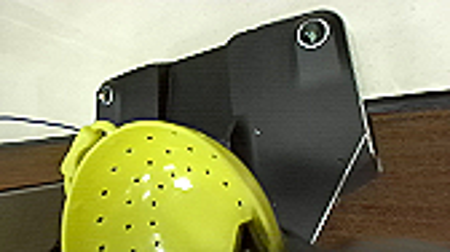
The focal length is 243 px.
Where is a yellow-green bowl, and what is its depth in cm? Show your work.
Pixel: (161, 194)
Opposite edges: (65, 186), (258, 186)
Size in the image = 258 - 65 = 193 px
Actual size ≈ 11.0 cm
Distance from the camera = focal length · actual size / size in the image = 243 · 11.0 / 193 = 13.8 cm
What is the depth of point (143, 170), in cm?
15.2
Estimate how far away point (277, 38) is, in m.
0.462
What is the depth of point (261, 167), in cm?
43.4
